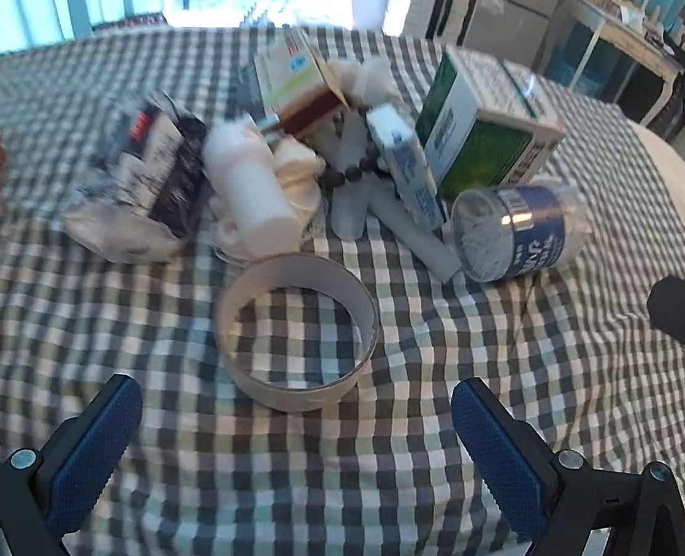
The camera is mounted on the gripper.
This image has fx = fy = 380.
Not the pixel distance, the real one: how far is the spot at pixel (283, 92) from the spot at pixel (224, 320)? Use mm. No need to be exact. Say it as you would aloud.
One hundred fifty-eight millimetres
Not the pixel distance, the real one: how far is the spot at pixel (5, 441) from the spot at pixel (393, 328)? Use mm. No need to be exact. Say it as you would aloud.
Two hundred thirty-six millimetres
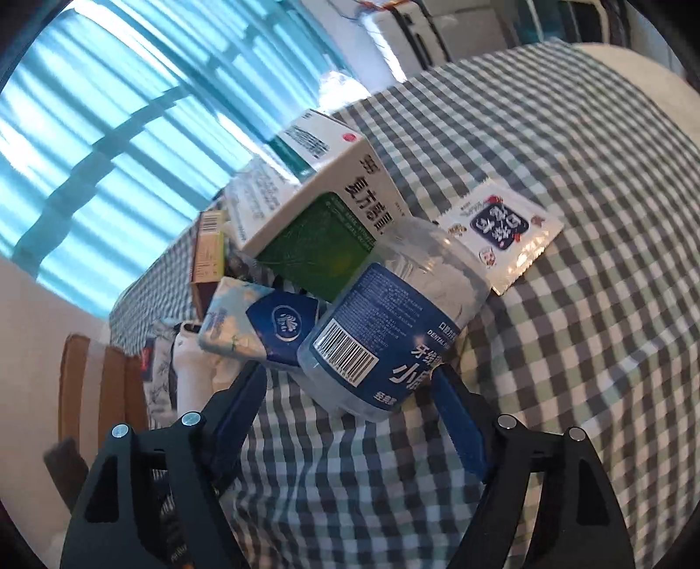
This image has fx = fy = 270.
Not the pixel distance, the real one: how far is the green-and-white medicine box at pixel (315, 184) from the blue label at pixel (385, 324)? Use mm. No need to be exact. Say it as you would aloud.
Sixty-three millimetres
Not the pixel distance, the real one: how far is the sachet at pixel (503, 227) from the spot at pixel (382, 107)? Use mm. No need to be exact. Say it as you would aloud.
Two hundred five millimetres
